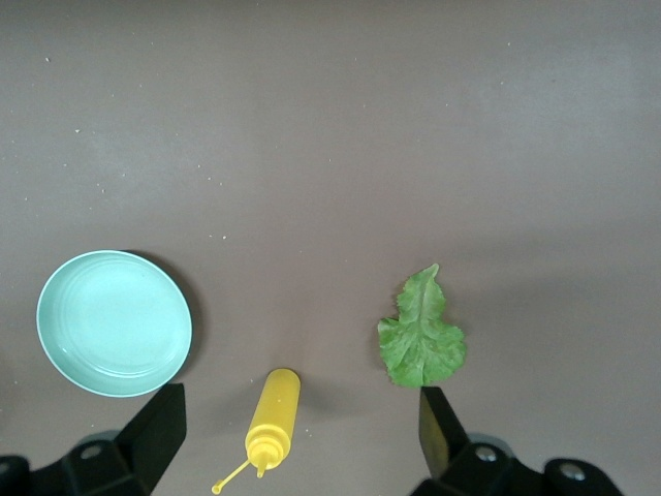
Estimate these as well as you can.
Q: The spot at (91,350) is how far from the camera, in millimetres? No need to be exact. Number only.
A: 537
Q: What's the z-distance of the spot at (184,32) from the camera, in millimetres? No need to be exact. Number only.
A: 478
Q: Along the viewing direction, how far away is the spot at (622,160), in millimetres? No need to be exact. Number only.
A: 506
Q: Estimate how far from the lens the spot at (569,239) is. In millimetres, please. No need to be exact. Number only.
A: 523
